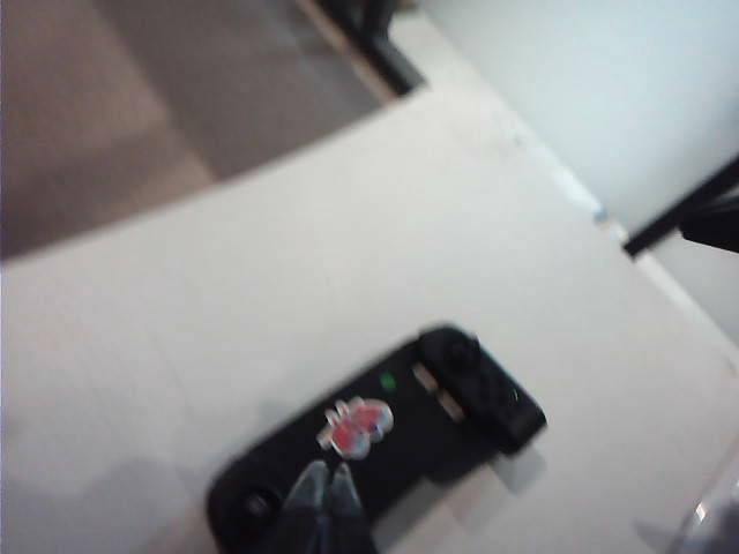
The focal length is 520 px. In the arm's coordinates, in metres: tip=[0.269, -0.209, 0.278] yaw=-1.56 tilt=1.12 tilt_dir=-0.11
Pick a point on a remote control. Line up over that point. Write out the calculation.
Remote control: pixel (452, 397)
Going straight down, the gripper lands: below the picture
Offset right in the picture ~ 0.124 m
Offset up in the picture ~ 0.120 m
Picture right, in the arm's axes = (cos(yaw), sin(yaw)) = (cos(-1.56), sin(-1.56)) = (0.011, -1.000)
Picture up, in the arm's axes = (-sin(yaw), cos(yaw)) = (1.000, 0.011)
Move = offset right * picture right + offset up * picture up = 0.124 * (0.011, -1.000) + 0.120 * (1.000, 0.011) = (0.121, -0.123) m
New position = tip + move = (0.269, -0.209) + (0.121, -0.123) = (0.390, -0.332) m
Length of the move = sqrt(0.121**2 + (-0.123)**2) = 0.173 m
Lined up already (within 0.02 m)? 0.173 >= 0.02, so no
